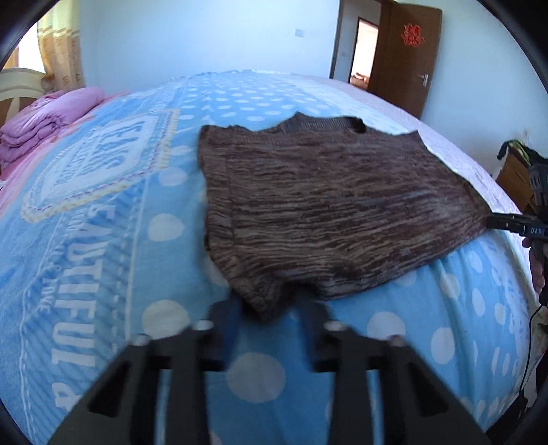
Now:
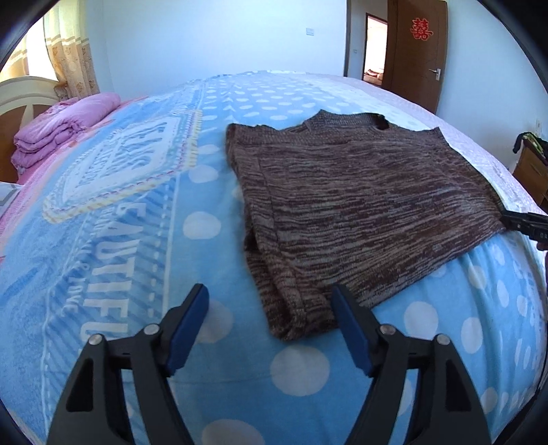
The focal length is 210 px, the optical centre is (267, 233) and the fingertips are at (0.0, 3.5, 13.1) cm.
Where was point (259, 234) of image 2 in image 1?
[212, 234]
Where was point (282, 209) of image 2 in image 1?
[242, 208]
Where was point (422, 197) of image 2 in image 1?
[394, 200]
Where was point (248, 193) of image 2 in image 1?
[210, 194]
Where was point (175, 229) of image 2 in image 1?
[140, 231]
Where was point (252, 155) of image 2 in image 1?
[220, 155]
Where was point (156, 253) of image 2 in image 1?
[122, 255]
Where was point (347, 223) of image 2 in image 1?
[308, 225]
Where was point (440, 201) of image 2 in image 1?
[413, 204]
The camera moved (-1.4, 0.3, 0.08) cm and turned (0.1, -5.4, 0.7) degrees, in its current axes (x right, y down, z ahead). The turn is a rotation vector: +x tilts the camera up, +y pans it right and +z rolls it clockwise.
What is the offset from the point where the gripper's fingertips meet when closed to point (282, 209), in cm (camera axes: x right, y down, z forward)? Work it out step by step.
Same point in image 1: (242, 208)
Lens distortion: small
With the camera's turn undone = (242, 208) rotated by (-0.1, 5.4, -0.7) degrees = (262, 209)
Shift in x = 262 - 282 = -20 px
Pixels from centre = 262 - 267 = -5 px
Depth = (focal length × move right - pixels from centre × move ahead) / shift = (210 × (-1.4) - (-5) × 0.08) / (-20) = (-294 - (-0.4)) / (-20) = -293.6 / (-20) = 14.7 cm
Right of the camera = (x - centre x) × depth / focal length = (282 - 267) × 14.7 / 210 = 1.1 cm
Down from the camera = (y - centre y) × depth / focal length = (209 - 233) × 14.7 / 210 = -1.7 cm
From the fingertips = (right, down, depth) - fingertips = (1.1, -1.7, 14.7) - (0.0, 3.5, 13.1) = (1.1, -5.2, 1.6) cm
Would closing now pinch that exact spot? no
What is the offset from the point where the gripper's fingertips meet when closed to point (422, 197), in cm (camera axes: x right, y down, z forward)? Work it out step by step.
Same point in image 1: (394, 200)
Lens distortion: too large to triangulate
Depth ≈ 16.9 cm
Right of the camera ≈ 15.8 cm
Down from the camera ≈ -3.7 cm
From the fingertips = (right, down, depth) - fingertips = (15.8, -3.7, 16.9) - (0.0, 3.5, 13.1) = (15.8, -7.2, 3.8) cm
Would closing now pinch that exact spot? no
